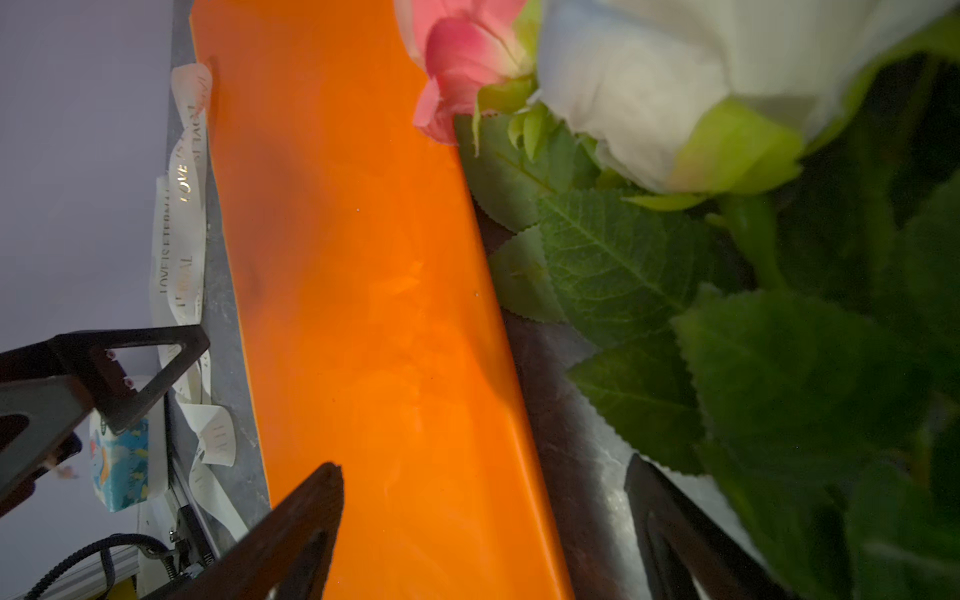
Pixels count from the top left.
Q1. Figure out whether the leaves at pixel (623, 260) lies left or right of the hand. Format: JSON
A1. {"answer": "right"}

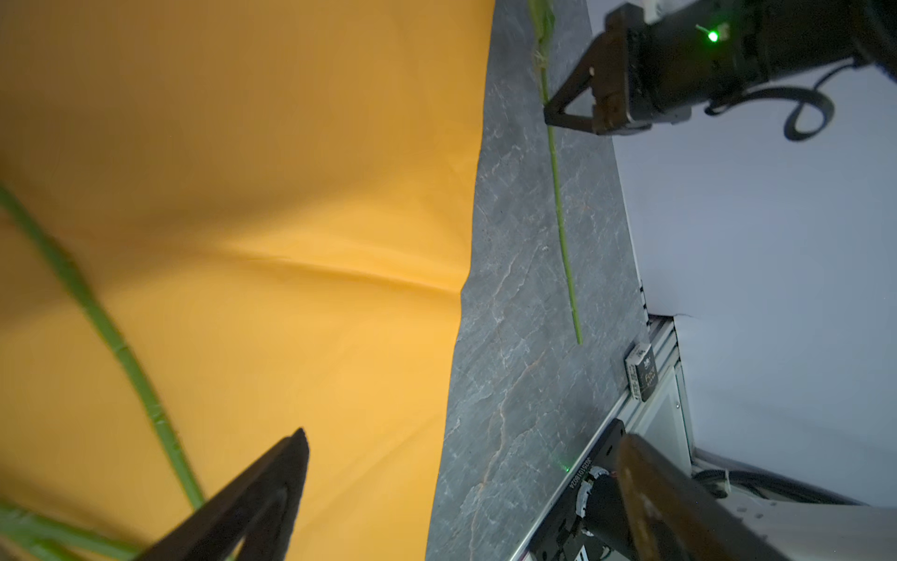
Q2. Figure out whether the green light at pixel (713, 36) lies left or right of the hand. Format: JSON
A2. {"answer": "right"}

